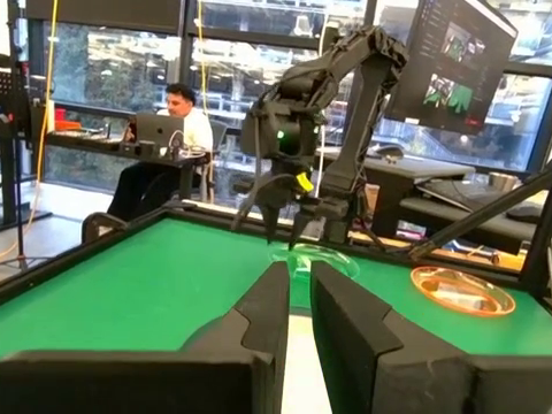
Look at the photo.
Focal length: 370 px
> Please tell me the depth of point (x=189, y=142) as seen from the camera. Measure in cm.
It's roughly 227.2 cm from the lens.
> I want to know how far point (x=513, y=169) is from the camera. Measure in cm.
About 315.0 cm from the camera.
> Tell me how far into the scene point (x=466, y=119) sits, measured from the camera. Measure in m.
Maybe 1.203 m.
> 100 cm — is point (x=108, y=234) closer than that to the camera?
Yep.
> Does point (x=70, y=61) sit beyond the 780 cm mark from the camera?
Nope.
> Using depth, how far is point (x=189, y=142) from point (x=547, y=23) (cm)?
My estimate is 286.7 cm.
